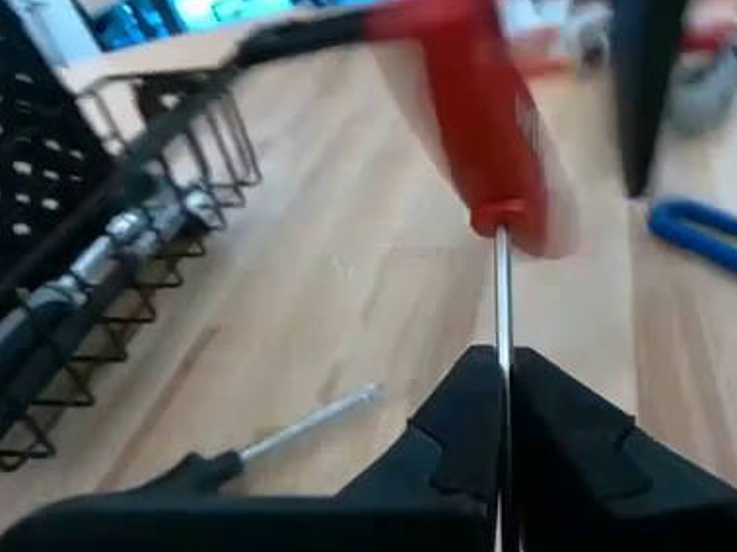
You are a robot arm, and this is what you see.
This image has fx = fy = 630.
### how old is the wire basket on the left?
Can't tell from a photo

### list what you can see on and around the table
A red-handled screwdriver in black gripper fingers, a dark-handled tool with a metal shaft, a black wire basket with tools in it, a black perforated item and a blue loop-shaped object on a wooden tabletop.

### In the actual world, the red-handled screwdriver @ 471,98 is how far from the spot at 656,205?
Roughly 0.230 metres.

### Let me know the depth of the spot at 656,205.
Roughly 0.295 metres.

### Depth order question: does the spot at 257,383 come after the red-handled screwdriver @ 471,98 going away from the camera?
Yes.

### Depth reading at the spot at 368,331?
Roughly 0.301 metres.

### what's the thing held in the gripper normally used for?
Turning screws

